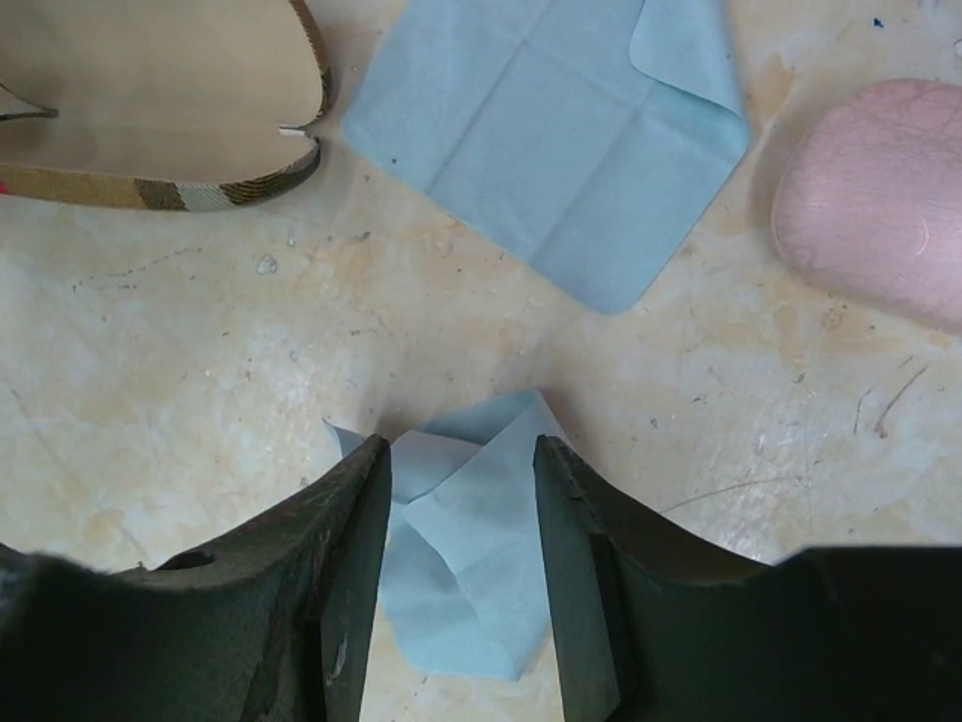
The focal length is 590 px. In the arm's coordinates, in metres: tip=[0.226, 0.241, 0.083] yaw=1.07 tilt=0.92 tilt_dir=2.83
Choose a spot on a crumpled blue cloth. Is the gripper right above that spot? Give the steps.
Crumpled blue cloth: at (466, 557)
Where the gripper would land: (499, 431)
Error right in the image ≈ -0.014 m
Error up in the image ≈ -0.047 m
Image right, in the arm's axes = (cos(yaw), sin(yaw)) = (cos(1.07), sin(1.07)) = (0.480, 0.877)
Image up, in the arm's axes = (-sin(yaw), cos(yaw)) = (-0.877, 0.480)
Move = error right * image right + error up * image up = -0.014 * (0.480, 0.877) + (-0.047) * (-0.877, 0.480) = (0.034, -0.035) m
Goal = tip + move = (0.226, 0.241) + (0.034, -0.035) = (0.260, 0.206) m
Length of the move = sqrt(0.034^2 + (-0.035)^2) = 0.049 m
Lined up (within 0.02 m)? 0.049 >= 0.02, so no
